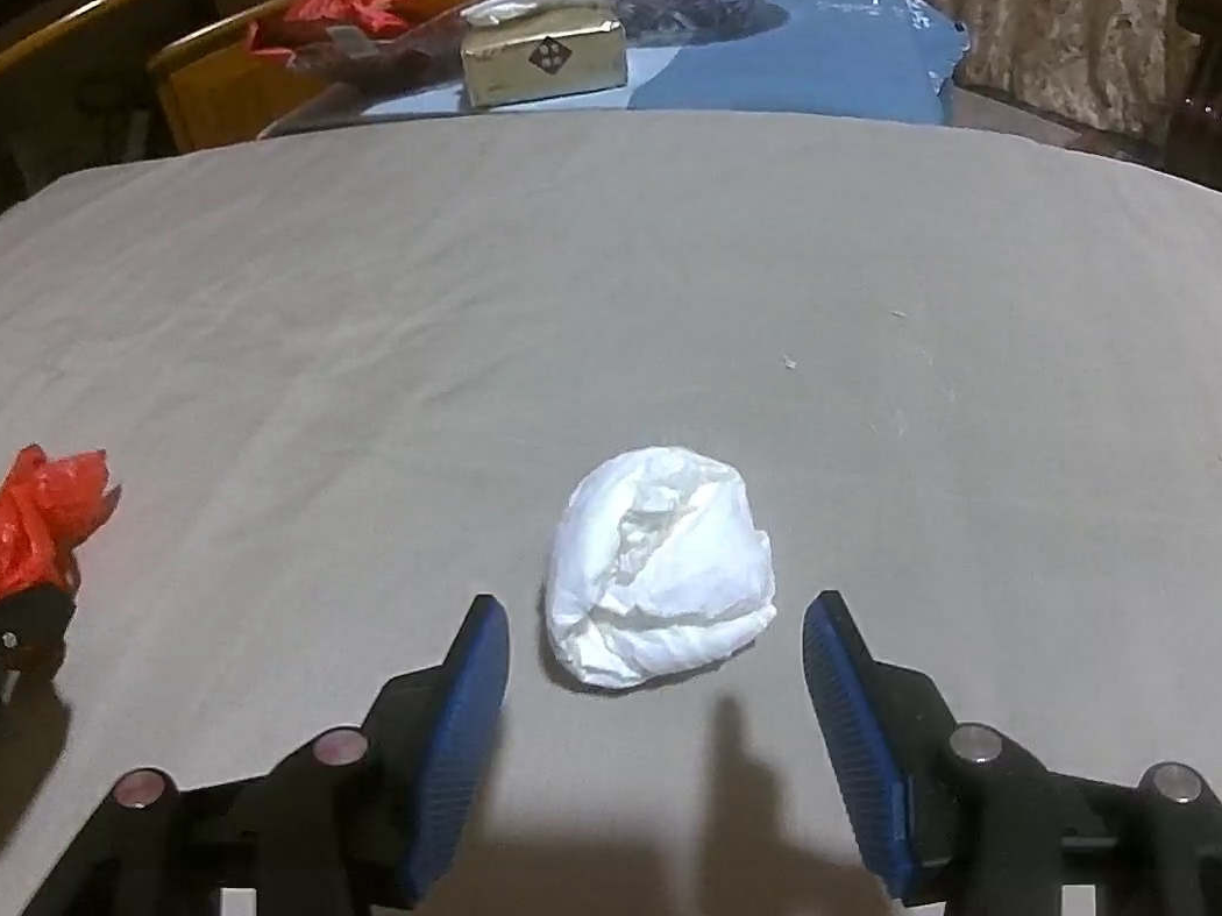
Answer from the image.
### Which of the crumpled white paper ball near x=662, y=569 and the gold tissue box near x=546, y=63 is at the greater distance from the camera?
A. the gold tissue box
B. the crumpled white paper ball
A

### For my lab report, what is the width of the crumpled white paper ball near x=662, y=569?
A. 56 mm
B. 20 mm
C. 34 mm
A

